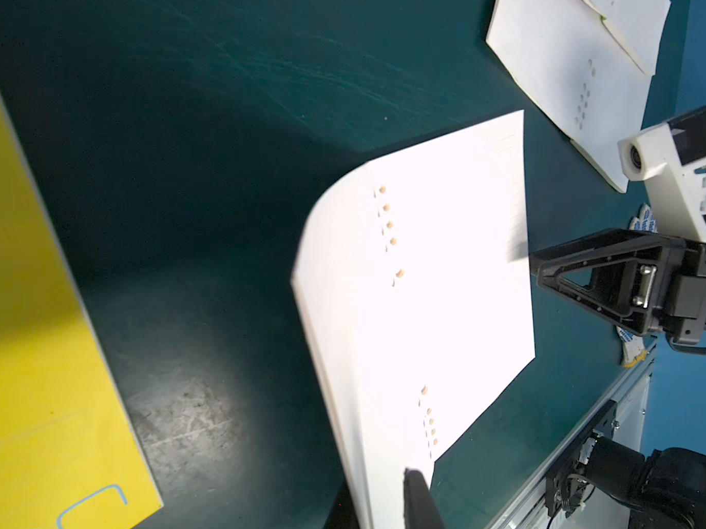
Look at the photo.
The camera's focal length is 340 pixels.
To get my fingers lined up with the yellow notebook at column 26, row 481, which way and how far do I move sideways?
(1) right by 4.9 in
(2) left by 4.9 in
2
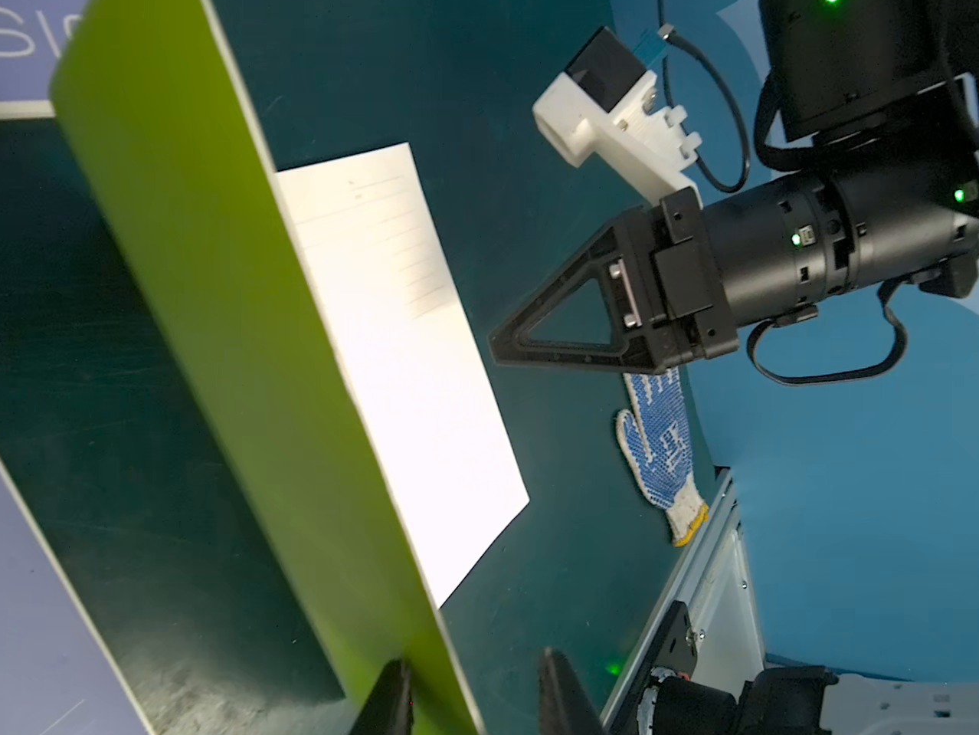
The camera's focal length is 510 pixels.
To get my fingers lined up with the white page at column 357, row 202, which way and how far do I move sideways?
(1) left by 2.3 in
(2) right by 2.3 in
1
